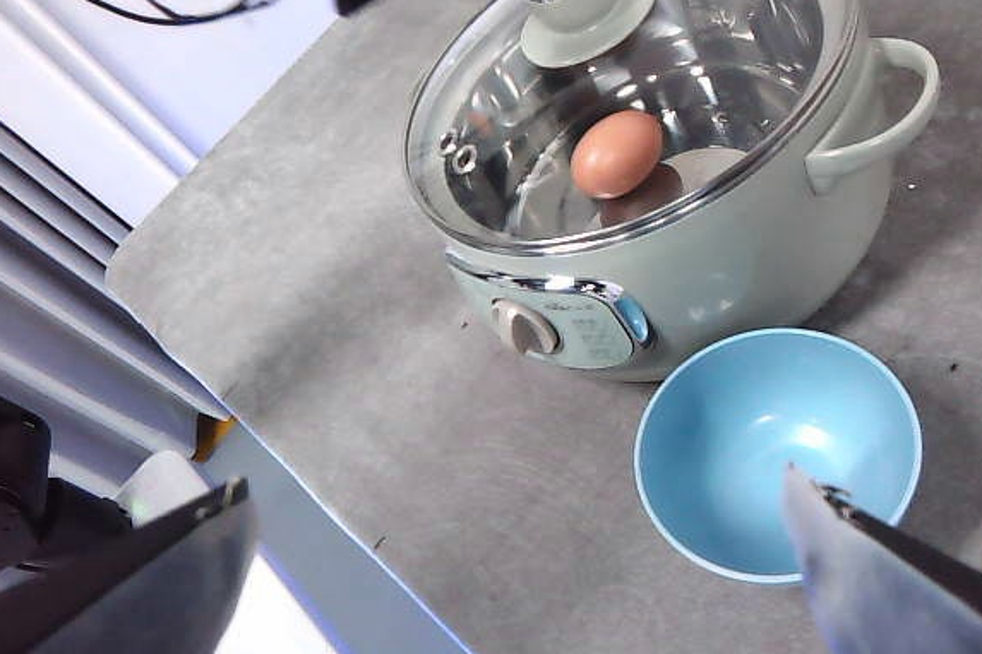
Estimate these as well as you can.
**How far does the hand have to reach forward to get level with the lid (centimetres)?**
about 39.1cm

**From fingertips to the steamer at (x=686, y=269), what's the distance (centimetres)?**
about 23.0cm

**The lid is on the left or the right of the end effector?**
right

**is it lined up with the reddish-brown egg within 3cm or not
Yes or no?**
no

**whats the distance gripper tips -> the plate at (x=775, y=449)
(in centimetres)**
about 27.7cm

